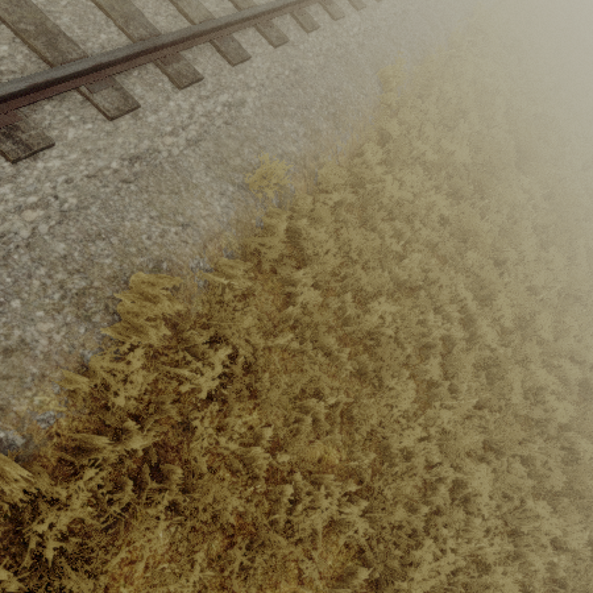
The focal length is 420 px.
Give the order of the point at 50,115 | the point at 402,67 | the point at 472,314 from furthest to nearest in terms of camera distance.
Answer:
the point at 402,67, the point at 472,314, the point at 50,115

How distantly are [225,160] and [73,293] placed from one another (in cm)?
248

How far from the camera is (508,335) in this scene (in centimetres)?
753

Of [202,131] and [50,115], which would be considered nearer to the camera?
[50,115]

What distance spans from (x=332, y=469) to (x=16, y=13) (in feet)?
18.9

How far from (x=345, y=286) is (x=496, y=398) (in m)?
2.87

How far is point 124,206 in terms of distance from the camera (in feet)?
14.4

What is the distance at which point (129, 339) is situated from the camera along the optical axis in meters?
3.79

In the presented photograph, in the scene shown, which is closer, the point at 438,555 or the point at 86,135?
the point at 86,135

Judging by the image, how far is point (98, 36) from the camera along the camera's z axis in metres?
4.94

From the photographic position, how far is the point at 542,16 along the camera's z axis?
19.9 metres

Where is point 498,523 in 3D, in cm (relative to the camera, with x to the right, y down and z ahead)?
(283, 318, 557)

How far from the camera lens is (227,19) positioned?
5.88 m

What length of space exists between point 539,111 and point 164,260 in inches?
546

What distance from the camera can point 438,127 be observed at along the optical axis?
959cm

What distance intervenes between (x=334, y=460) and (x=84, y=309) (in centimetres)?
317

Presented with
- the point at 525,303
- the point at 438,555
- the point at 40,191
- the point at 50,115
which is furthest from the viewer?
the point at 525,303

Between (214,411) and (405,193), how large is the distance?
5.26m

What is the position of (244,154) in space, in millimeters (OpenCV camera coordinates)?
(-642, -1811, 5547)

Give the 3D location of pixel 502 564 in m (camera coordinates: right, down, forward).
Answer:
(2.74, 3.55, 5.26)

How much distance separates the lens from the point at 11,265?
368 centimetres

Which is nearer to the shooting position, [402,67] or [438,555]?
[438,555]

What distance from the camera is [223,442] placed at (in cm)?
399
